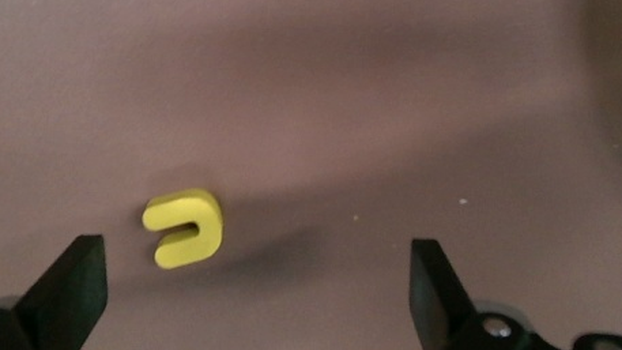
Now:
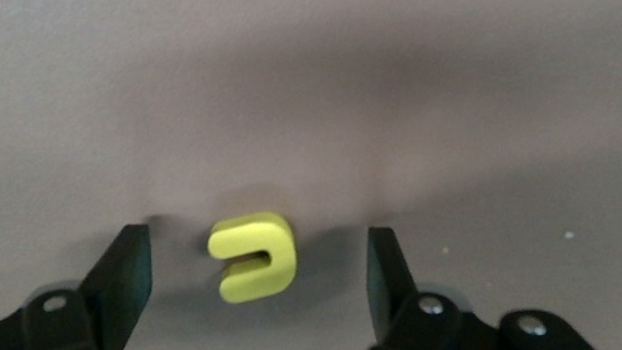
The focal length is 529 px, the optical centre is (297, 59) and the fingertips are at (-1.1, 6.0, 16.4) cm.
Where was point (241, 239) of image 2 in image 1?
[172, 212]
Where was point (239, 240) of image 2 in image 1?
[170, 214]
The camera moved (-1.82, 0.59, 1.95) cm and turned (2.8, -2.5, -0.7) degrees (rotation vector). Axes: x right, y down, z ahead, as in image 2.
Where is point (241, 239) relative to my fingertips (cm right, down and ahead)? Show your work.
Match in image 1: (172, 212)
Lens distortion: small
Corrected for the turn = (172, 212) rotated by (-2.8, 2.5, 0.7) degrees = (192, 237)
Parallax in x = 192 - 241 = -49 px
Pixels from centre = 192 - 297 = -105 px
Depth = (focal length · move right - pixels from centre · move ahead) / parallax = (529 · (-1.82) - (-105) · 1.95) / (-49) = (-962.78 - (-204.75)) / (-49) = -758.03 / (-49) = 15.5 cm
Right of the camera = (x - centre x) · depth / focal length = (241 - 297) · 15.5 / 529 = -1.6 cm
Down from the camera = (y - centre y) · depth / focal length = (239 - 59) · 15.5 / 529 = 5.3 cm
Offset = (right, down, depth) - fingertips = (-1.6, 5.3, 15.5) - (-1.1, 6.0, 16.4) = (-0.5, -0.7, -0.9) cm
Would the fingertips close on that exact spot? yes
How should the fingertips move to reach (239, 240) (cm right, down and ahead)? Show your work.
Match in image 1: (170, 214)
Lens distortion: small
Corrected for the turn = (170, 214) rotated by (-2.8, 2.5, 0.7) degrees = (190, 239)
Parallax in x = 190 - 239 = -49 px
Pixels from centre = 190 - 297 = -107 px
Depth = (focal length · move right - pixels from centre · move ahead) / parallax = (529 · (-1.82) - (-107) · 1.95) / (-49) = (-962.78 - (-208.65)) / (-49) = -754.13 / (-49) = 15.4 cm
Right of the camera = (x - centre x) · depth / focal length = (239 - 297) · 15.4 / 529 = -1.7 cm
Down from the camera = (y - centre y) · depth / focal length = (240 - 59) · 15.4 / 529 = 5.3 cm
Offset = (right, down, depth) - fingertips = (-1.7, 5.3, 15.4) - (-1.1, 6.0, 16.4) = (-0.6, -0.7, -1.0) cm
Would the fingertips close on that exact spot? yes
